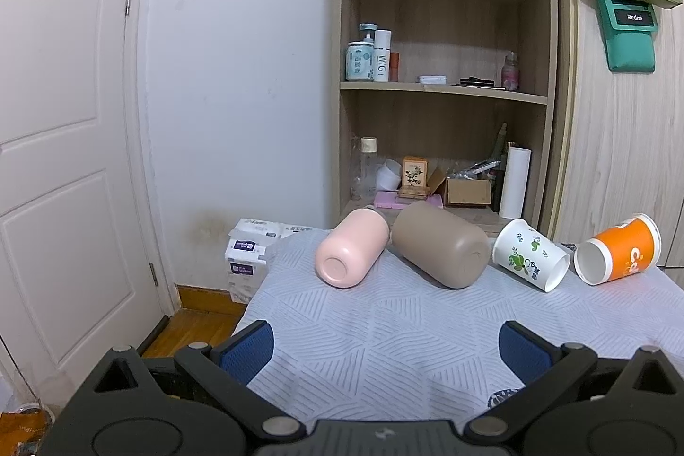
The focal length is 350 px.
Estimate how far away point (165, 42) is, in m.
0.963
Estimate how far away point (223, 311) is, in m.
1.419
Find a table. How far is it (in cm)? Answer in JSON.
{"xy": [378, 328], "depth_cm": 32.3}
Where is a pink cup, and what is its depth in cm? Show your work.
Position in the image: (349, 249)
Edges: (331, 230), (373, 266)
Span in the image = √((373 − 331)² + (266 − 230)²) = 55 px
Actual span ≈ 6.0 cm
Depth = focal length × actual span ÷ span in the image = 350 × 6.0 ÷ 55 = 38.2 cm
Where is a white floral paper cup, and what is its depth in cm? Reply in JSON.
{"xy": [531, 254], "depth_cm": 38.1}
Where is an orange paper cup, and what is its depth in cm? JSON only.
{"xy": [619, 249], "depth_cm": 38.1}
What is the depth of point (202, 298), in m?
1.401
